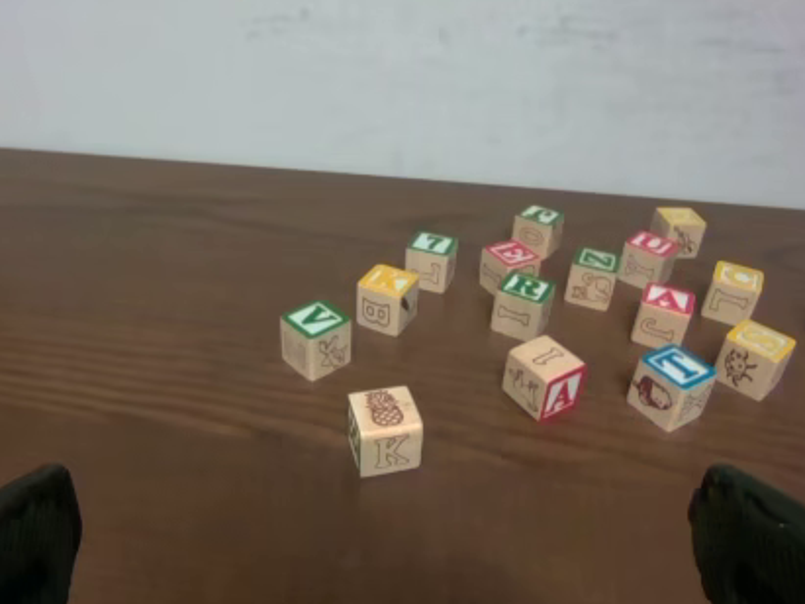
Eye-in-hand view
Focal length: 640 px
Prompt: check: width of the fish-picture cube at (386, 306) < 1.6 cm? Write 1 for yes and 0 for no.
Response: 0

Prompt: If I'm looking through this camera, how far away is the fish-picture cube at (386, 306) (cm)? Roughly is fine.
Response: The fish-picture cube at (386, 306) sits about 39 cm away.

